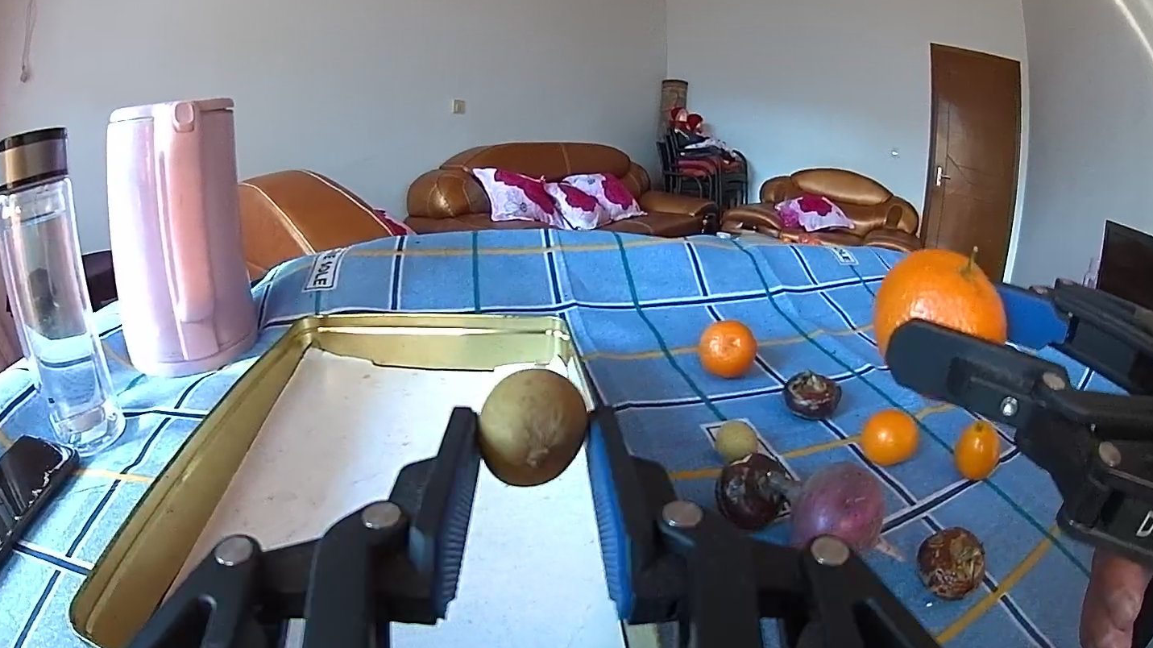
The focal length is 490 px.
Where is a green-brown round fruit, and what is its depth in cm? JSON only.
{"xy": [535, 413], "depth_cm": 10.8}
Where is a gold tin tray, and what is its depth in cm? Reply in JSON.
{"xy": [441, 341], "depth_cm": 35.0}
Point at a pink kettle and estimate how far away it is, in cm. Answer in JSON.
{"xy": [172, 159], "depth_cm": 25.5}
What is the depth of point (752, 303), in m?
0.480
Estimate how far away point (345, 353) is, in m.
0.348
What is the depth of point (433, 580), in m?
0.068
